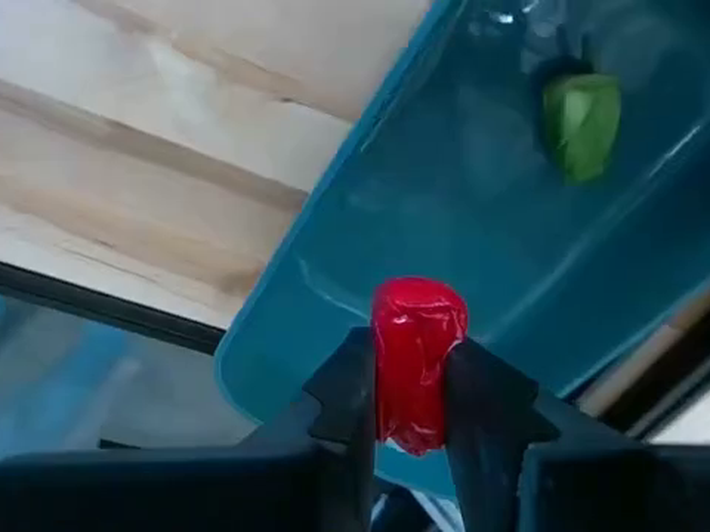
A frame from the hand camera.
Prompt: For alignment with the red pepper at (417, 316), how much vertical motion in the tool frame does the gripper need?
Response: 1.5 cm up

